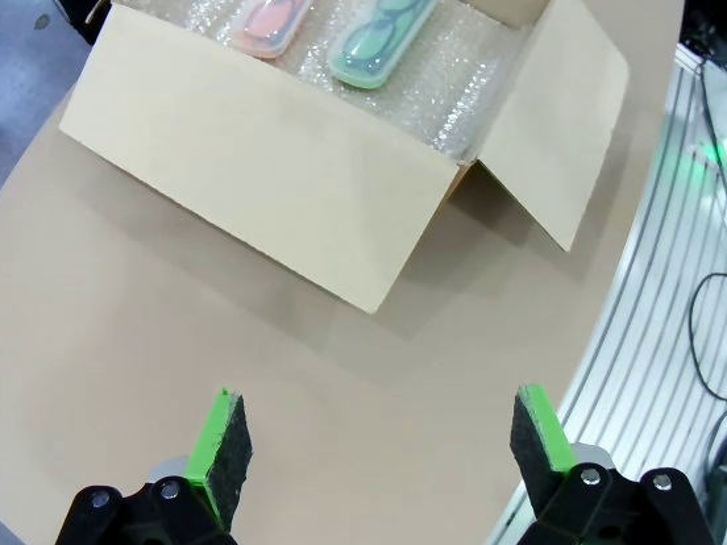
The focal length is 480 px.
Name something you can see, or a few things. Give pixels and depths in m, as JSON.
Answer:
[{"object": "table", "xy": [175, 327], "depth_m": 0.392}]

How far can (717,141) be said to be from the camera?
64.8 centimetres

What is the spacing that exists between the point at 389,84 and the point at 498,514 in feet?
1.370

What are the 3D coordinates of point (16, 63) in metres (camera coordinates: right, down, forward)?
(-1.360, -0.818, 1.387)

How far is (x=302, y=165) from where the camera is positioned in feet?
1.131

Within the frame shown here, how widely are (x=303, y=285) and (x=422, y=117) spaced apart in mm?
193

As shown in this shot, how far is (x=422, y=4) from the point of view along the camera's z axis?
43.0 cm

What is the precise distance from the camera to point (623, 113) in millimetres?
475

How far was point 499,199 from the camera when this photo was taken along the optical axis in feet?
1.440

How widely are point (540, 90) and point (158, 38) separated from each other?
32.0 centimetres

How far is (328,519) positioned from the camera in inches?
14.62

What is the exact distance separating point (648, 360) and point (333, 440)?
0.455 m

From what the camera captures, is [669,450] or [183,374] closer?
[183,374]

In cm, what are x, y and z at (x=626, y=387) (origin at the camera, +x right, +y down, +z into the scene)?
(34.9, 15.3, 55.6)

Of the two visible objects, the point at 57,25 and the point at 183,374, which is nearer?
the point at 183,374

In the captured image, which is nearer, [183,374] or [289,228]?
[289,228]

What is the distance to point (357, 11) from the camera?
0.458 metres

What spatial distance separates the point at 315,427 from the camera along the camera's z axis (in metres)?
0.386
